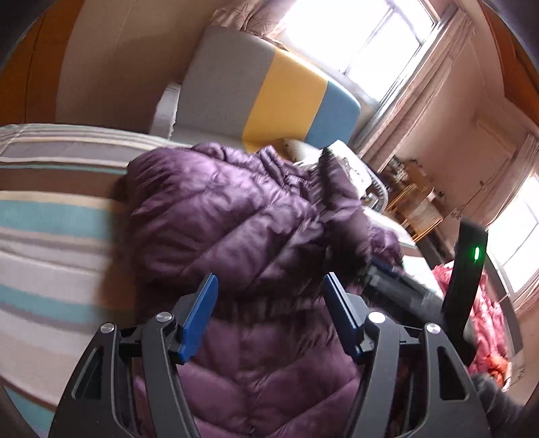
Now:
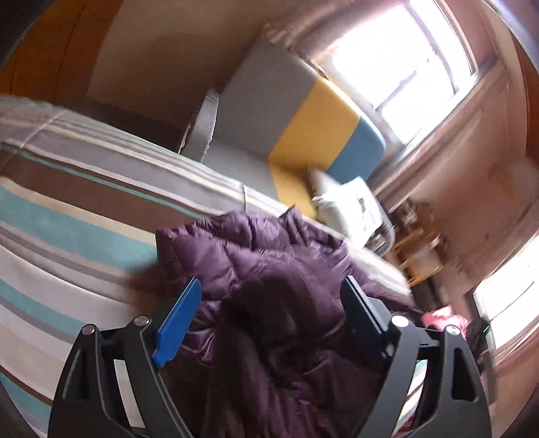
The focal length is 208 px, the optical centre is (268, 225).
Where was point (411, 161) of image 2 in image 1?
[389, 118]
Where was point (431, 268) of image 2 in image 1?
[431, 222]
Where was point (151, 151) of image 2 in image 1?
[107, 134]
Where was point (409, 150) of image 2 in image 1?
[385, 107]
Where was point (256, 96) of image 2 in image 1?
[216, 79]
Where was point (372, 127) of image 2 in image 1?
[342, 90]
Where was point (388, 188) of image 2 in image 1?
[371, 148]
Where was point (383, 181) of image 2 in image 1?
[365, 142]
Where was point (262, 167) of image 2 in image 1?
[236, 146]
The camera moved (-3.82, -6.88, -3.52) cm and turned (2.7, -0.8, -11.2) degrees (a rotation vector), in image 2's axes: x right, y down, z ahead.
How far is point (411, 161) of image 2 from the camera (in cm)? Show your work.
Same point in image 1: (389, 118)
Lens distortion: too large to triangulate
Depth ≈ 136.4 cm
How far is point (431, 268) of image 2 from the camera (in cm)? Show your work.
Same point in image 1: (431, 222)
Lens distortion: too large to triangulate
Depth ≈ 127.6 cm
